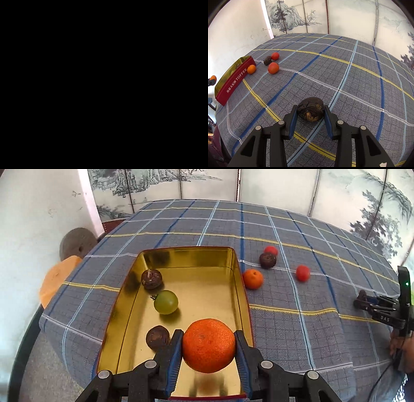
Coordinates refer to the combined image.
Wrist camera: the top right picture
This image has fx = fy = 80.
[INFO] the dark wrinkled fruit near <310, 111> z-depth: 97 millimetres
[INFO] how much farther the point at <299, 70> is than the point at <300, 84>: 34 millimetres
[INFO] more distant of the table near <336, 72> / the point at <265, 64>: The point at <265, 64>
[INFO] depth to the point at <327, 138>: 95 millimetres
